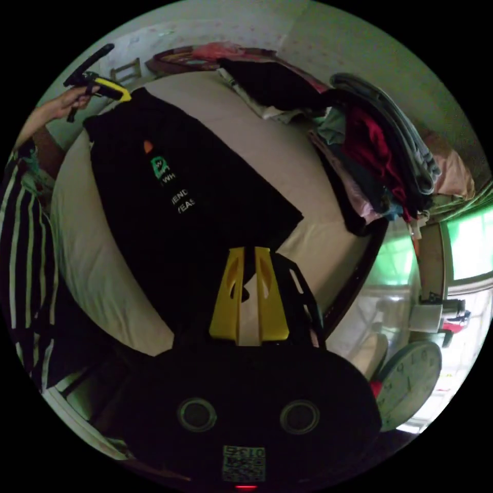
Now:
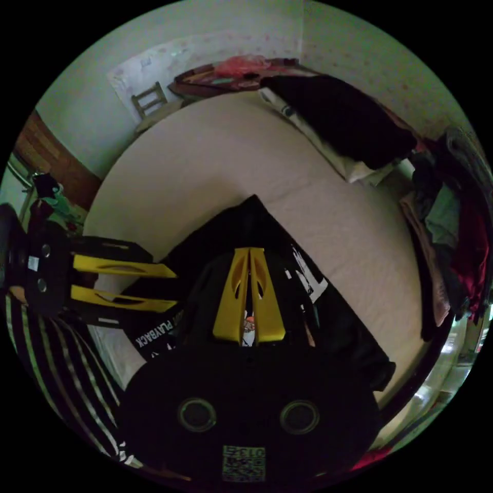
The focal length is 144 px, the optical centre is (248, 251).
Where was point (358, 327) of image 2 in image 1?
[264, 184]
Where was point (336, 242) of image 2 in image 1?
[245, 141]
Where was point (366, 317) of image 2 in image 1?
[272, 182]
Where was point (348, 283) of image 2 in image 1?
[253, 160]
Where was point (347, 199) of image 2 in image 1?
[259, 126]
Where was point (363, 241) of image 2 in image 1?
[268, 144]
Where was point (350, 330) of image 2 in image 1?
[256, 184]
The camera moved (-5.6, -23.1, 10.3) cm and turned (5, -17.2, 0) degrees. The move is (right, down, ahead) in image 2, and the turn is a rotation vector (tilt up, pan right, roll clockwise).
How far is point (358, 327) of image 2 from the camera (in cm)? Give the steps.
In image 1: (264, 184)
Lens distortion: too large to triangulate
Estimated depth: about 16.5 cm
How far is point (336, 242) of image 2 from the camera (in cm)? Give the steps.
In image 1: (245, 141)
Lens distortion: too large to triangulate
Estimated depth: about 20.6 cm
